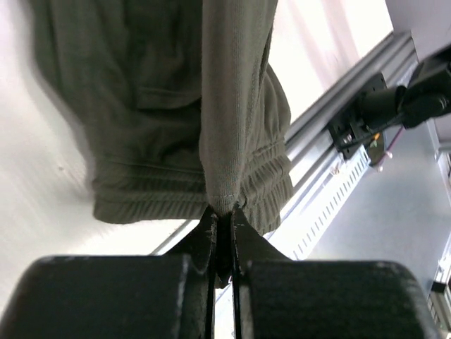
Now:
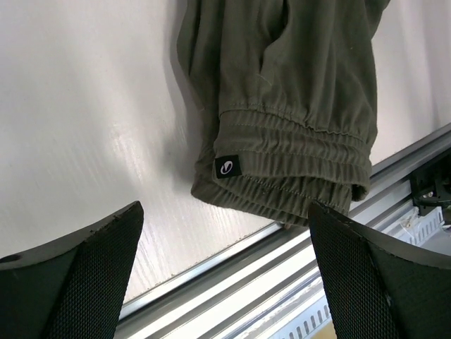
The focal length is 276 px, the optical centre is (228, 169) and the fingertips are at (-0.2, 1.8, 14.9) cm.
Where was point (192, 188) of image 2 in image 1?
[93, 209]
